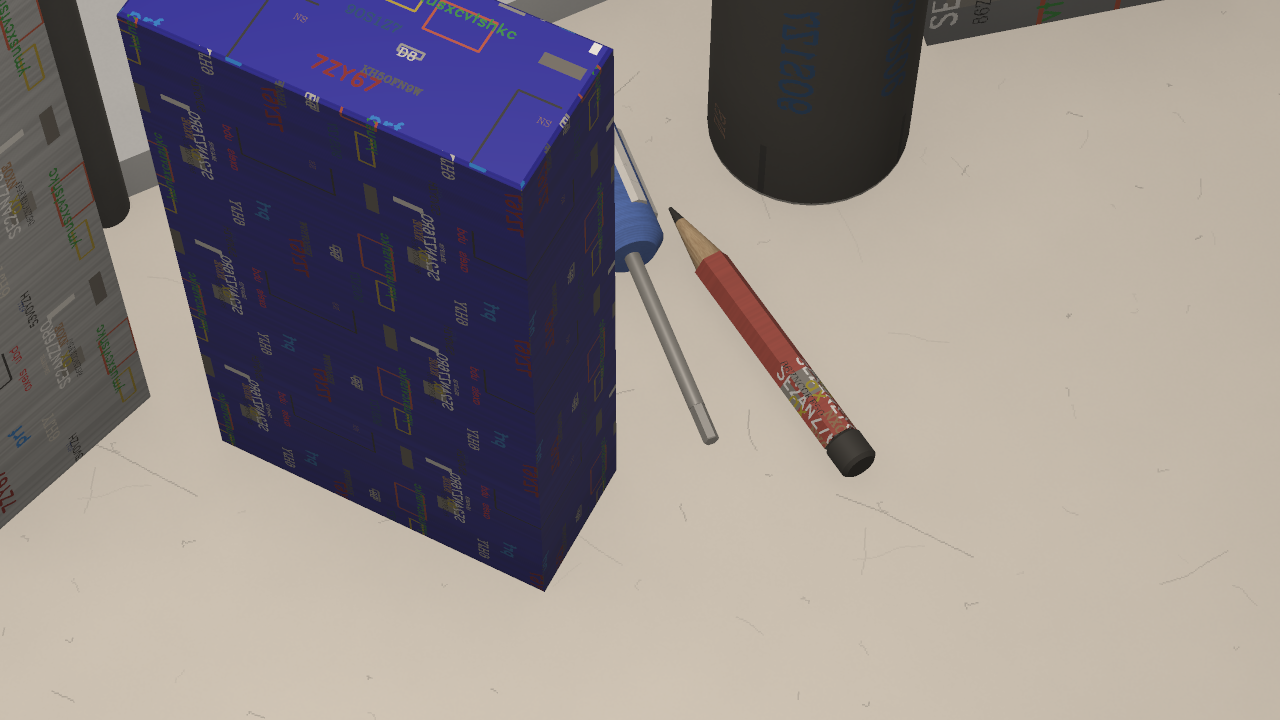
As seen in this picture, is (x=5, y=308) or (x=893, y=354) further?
(x=893, y=354)

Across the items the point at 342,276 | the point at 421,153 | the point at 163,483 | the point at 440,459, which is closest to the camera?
the point at 421,153

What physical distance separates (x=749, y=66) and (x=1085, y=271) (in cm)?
10.6

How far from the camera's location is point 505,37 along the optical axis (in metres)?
0.56

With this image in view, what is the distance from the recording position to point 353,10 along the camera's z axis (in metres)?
0.57

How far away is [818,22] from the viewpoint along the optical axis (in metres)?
0.68

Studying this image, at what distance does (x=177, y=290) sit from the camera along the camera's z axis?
0.74 meters

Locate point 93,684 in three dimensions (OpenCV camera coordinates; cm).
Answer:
(-12.9, 7.7, 68.4)

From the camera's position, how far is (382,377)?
2.110 feet

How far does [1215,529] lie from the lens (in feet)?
2.32

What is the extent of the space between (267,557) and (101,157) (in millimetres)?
110

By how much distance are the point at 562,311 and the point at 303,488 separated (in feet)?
0.42

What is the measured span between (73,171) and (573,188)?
0.405 feet

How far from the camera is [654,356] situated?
73.1 cm

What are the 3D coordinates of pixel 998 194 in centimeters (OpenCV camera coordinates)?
(9.3, -4.3, 75.6)

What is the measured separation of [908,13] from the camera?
693 millimetres

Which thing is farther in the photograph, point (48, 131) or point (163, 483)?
point (163, 483)
